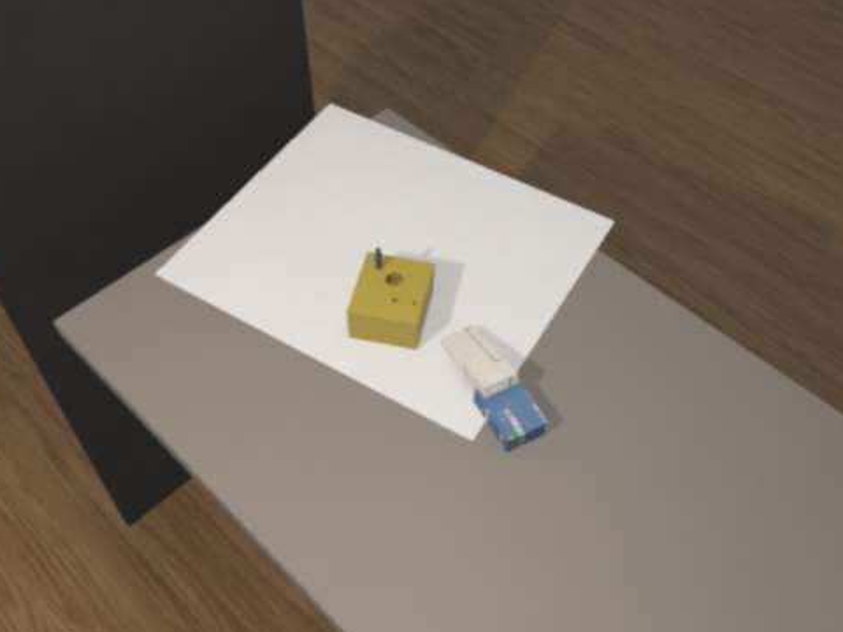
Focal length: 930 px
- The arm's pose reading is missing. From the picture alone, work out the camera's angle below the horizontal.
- approximately 53 deg
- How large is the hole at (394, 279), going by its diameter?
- approximately 0.023 metres
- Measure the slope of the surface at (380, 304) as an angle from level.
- approximately 0 deg
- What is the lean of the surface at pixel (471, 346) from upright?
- approximately 73 deg
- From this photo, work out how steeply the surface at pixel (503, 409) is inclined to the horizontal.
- approximately 1 deg
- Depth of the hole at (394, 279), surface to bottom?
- approximately 0.018 metres
